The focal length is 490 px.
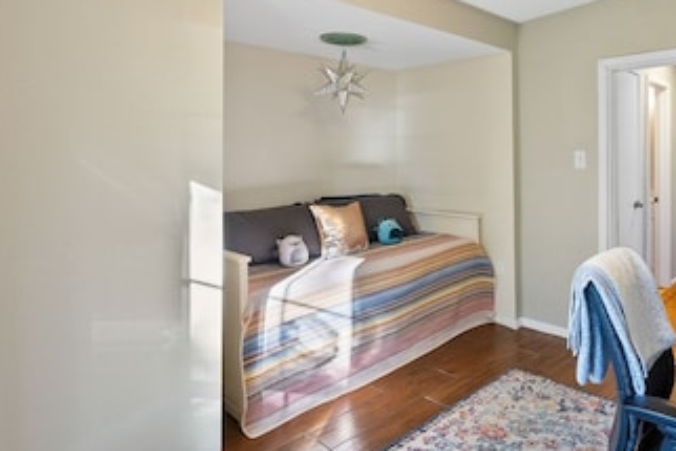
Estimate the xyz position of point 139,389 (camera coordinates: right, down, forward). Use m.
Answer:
(-0.70, 0.59, 2.17)

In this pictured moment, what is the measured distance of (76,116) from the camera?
190 centimetres

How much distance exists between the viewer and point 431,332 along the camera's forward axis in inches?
134

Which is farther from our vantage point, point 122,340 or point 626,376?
point 122,340

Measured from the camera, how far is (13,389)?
6.32 feet

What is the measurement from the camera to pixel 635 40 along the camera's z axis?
2733 millimetres

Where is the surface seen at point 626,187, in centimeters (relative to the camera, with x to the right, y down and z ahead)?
(225, -29, 338)

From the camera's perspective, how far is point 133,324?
2121mm

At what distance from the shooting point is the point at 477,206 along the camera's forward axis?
12.7ft

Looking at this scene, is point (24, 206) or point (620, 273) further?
point (24, 206)

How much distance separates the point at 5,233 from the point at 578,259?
10.5 ft

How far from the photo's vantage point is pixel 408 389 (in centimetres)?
296

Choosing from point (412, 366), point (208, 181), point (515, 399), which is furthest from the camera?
point (412, 366)

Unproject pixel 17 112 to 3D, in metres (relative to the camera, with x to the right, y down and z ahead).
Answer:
(-1.00, -0.40, 1.81)

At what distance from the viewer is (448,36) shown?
3128 millimetres

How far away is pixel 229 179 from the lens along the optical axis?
3.76m

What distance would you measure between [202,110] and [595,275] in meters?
1.66

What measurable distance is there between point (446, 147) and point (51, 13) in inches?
115

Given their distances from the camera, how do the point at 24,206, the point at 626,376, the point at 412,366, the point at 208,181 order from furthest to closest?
the point at 412,366 > the point at 208,181 > the point at 24,206 > the point at 626,376

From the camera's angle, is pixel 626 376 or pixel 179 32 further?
pixel 179 32

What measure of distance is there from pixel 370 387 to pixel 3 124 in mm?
2195

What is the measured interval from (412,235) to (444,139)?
87 centimetres

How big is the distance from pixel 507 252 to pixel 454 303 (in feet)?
1.96
